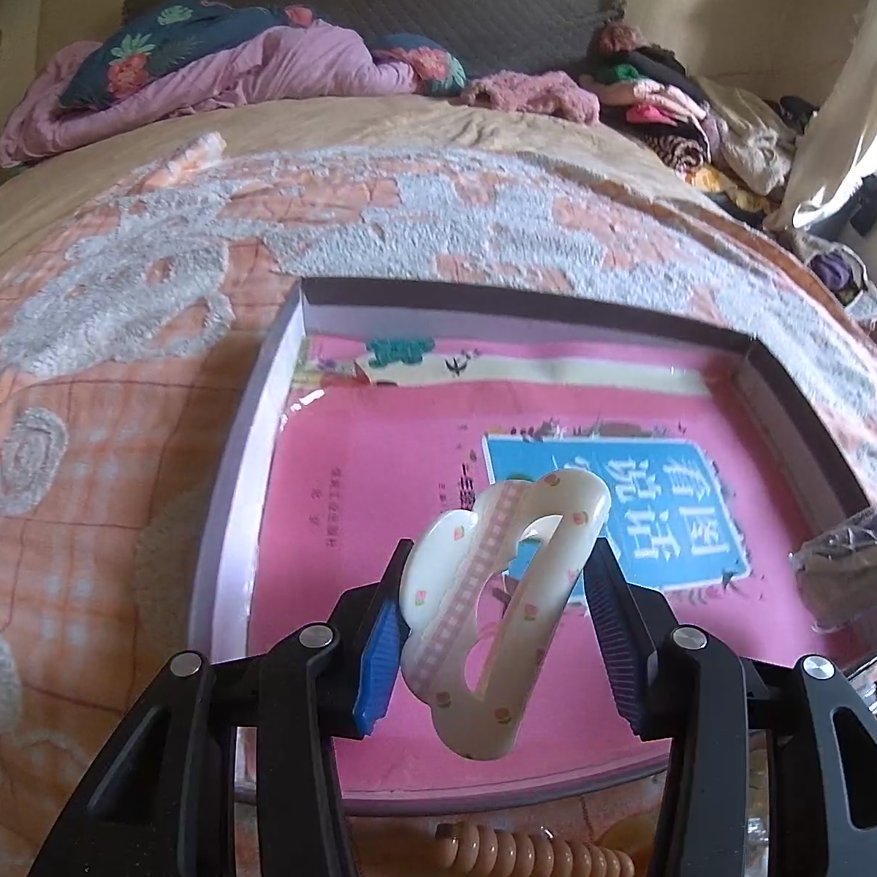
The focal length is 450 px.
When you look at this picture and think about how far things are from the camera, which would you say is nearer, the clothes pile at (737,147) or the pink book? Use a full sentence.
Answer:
Of the clothes pile at (737,147) and the pink book, the shallower in depth is the pink book.
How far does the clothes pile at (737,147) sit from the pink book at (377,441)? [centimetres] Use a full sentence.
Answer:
In the real scene, the pink book at (377,441) and the clothes pile at (737,147) are separated by 169.5 cm, point to point.
